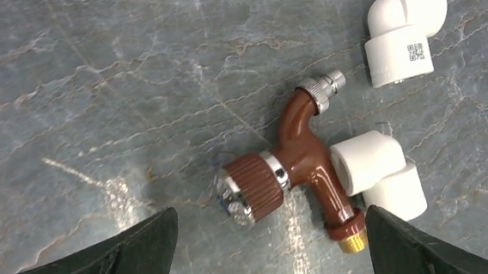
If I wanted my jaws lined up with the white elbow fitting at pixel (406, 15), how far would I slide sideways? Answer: right 7.9 centimetres
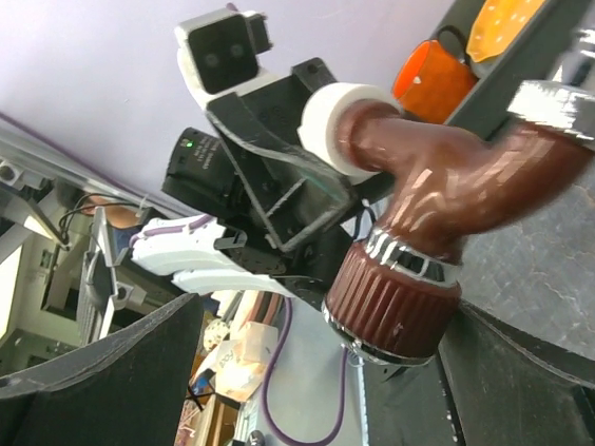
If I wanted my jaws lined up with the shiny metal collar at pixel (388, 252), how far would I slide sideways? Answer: right 2.0 centimetres
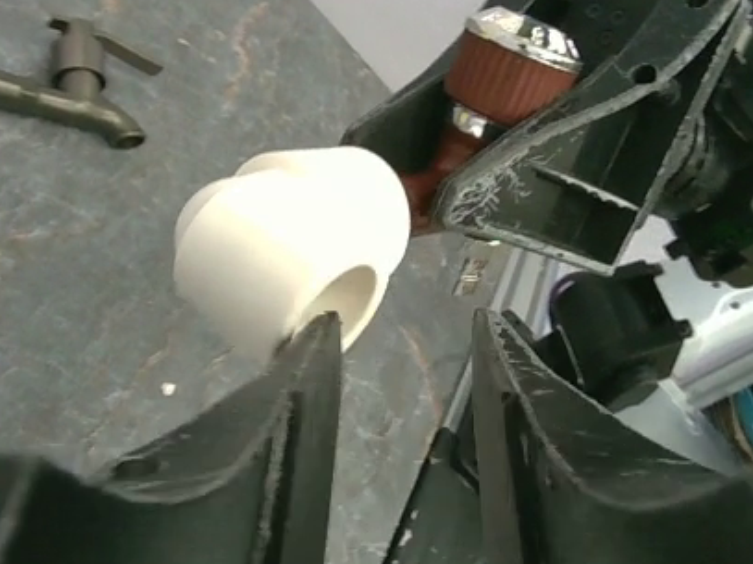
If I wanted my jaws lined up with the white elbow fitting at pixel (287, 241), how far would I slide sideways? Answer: left 2.3 centimetres
